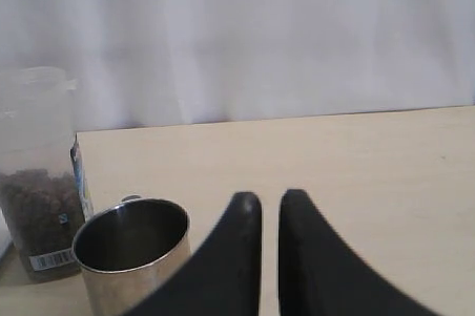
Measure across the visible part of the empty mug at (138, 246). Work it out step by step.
True span ≈ 8.3 cm
Opposite edges: (84, 279), (189, 216)
Span in pixels = √((189 − 84)² + (279 − 216)²) = 122 px
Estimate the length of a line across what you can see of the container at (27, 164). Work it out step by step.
True span ≈ 18.5 cm
Opposite edges: (15, 69), (35, 281)
Span in pixels = √((35 − 15)² + (281 − 69)²) = 213 px
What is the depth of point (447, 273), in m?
0.42
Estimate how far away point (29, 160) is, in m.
0.41
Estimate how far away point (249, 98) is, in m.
0.72
